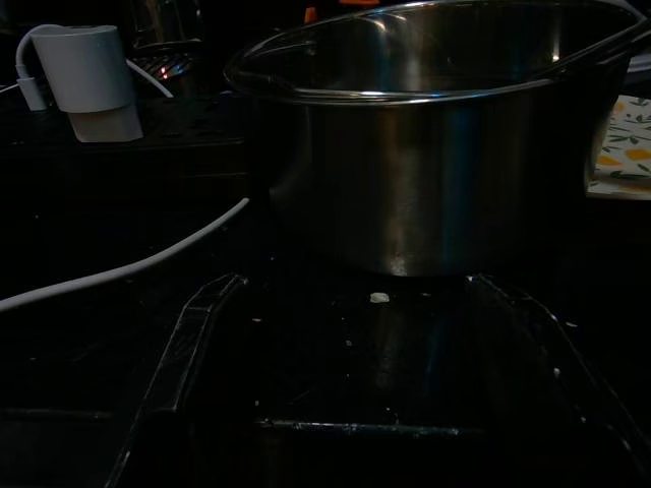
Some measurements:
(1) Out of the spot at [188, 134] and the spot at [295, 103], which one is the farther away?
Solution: The spot at [188, 134]
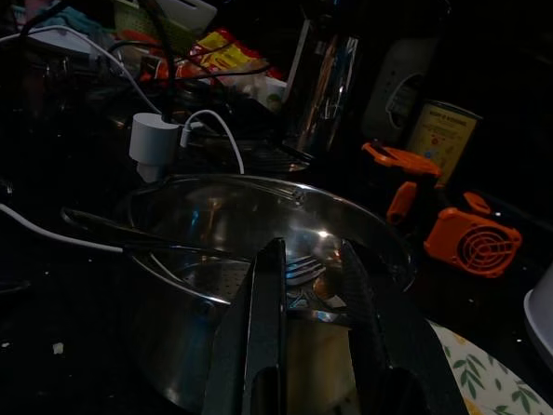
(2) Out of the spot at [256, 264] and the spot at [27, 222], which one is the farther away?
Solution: The spot at [27, 222]
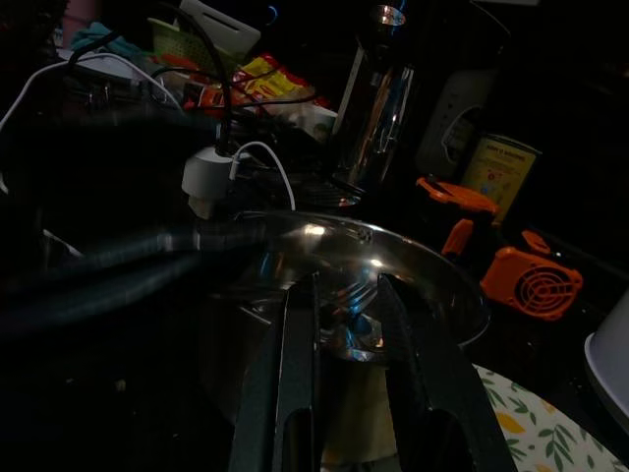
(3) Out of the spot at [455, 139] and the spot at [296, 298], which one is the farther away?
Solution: The spot at [455, 139]
